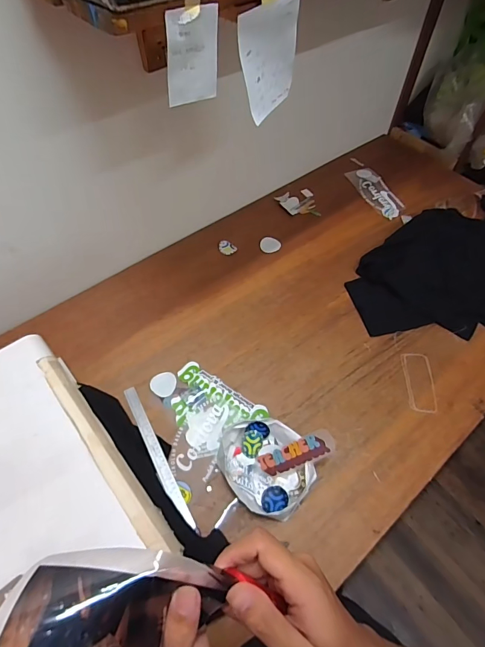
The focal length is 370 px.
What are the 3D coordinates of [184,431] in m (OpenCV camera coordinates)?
(-0.126, 0.236, 0.813)

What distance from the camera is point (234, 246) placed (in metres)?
1.12

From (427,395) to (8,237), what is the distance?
1.06 m

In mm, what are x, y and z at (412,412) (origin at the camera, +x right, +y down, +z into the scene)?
(394, 206, 859)

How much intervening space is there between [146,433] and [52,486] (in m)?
0.25

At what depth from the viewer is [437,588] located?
1339mm

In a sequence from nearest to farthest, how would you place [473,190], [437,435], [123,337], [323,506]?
[323,506]
[437,435]
[123,337]
[473,190]

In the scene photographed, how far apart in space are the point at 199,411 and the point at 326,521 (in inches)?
13.33

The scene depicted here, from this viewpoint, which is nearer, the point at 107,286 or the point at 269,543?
the point at 269,543

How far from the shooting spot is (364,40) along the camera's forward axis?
3.986 feet

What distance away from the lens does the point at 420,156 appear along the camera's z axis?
1433 millimetres

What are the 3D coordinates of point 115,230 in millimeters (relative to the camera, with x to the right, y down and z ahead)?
(-359, -264, 1048)

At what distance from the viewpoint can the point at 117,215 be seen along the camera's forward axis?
3.391 feet

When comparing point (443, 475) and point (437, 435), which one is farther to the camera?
point (443, 475)

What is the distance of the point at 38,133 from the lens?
841 millimetres

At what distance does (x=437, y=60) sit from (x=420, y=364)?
1.18 m

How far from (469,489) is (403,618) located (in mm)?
561

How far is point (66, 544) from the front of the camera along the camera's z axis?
1.731ft

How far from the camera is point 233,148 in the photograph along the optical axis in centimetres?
108.1

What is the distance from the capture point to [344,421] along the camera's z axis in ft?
2.76

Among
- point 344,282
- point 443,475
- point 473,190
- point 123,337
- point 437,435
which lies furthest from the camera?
point 443,475

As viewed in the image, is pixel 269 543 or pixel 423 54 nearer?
pixel 269 543

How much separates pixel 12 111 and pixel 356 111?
111.5 cm
